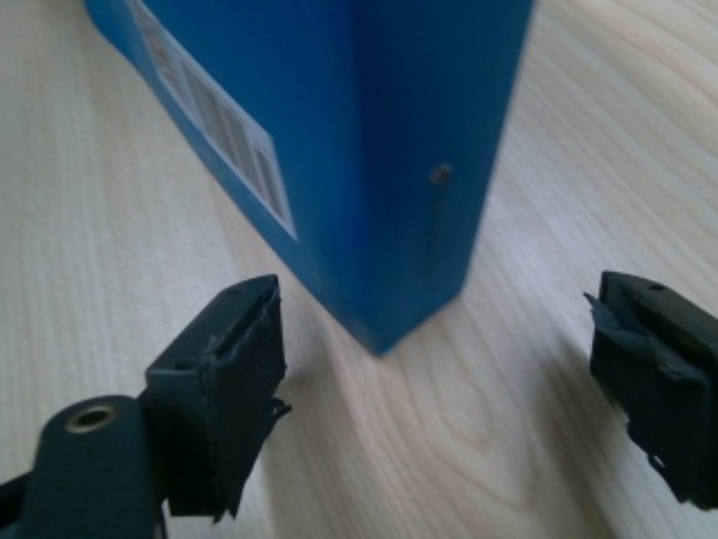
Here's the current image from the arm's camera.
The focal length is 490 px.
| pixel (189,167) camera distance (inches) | 6 |
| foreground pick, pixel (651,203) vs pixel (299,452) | pixel (299,452) |
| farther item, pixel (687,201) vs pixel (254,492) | pixel (687,201) |
